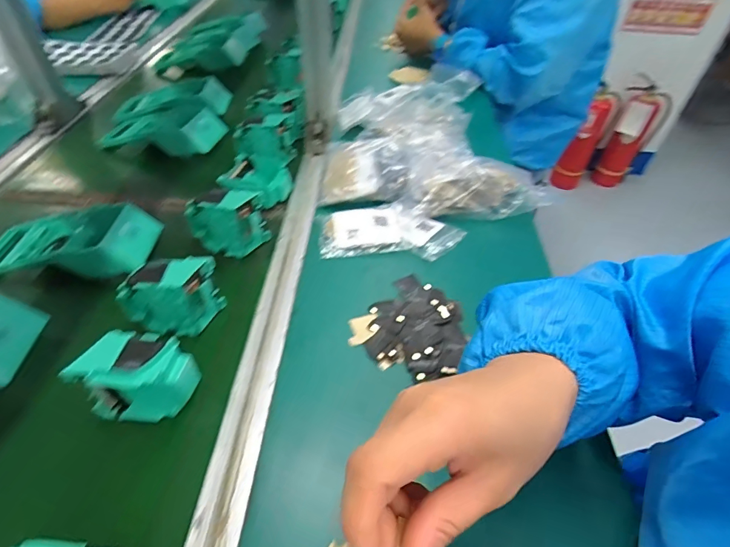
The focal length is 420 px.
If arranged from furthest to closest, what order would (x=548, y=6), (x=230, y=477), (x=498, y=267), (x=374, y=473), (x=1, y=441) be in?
(x=548, y=6) > (x=498, y=267) > (x=1, y=441) > (x=230, y=477) > (x=374, y=473)

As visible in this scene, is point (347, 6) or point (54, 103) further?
point (347, 6)

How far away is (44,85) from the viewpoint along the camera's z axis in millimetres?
658

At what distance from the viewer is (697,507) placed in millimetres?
235

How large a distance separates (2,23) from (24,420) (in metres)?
0.578

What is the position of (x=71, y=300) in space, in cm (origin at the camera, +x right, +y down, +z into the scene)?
(-33.1, 3.0, 46.8)

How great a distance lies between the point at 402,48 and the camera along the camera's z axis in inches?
39.77

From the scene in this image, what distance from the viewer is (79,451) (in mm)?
387

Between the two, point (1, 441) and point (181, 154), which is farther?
point (181, 154)

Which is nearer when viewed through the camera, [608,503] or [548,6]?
[608,503]

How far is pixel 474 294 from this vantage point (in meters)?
0.655

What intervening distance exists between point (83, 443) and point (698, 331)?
1.668 feet

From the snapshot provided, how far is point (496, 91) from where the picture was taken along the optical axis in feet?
2.840

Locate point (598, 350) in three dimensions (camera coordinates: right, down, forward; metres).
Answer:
(0.133, 0.044, 0.237)

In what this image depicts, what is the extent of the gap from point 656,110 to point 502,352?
6.783 ft

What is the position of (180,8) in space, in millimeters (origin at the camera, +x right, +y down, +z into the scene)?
(-497, -715, 1121)

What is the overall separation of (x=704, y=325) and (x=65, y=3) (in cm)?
137.1

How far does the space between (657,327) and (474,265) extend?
332 millimetres

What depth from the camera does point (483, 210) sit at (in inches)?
22.73

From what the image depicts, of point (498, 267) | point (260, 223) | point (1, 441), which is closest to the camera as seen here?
point (1, 441)

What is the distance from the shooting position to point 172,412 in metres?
0.358

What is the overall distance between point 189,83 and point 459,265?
22.41 inches

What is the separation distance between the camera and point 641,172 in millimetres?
2126
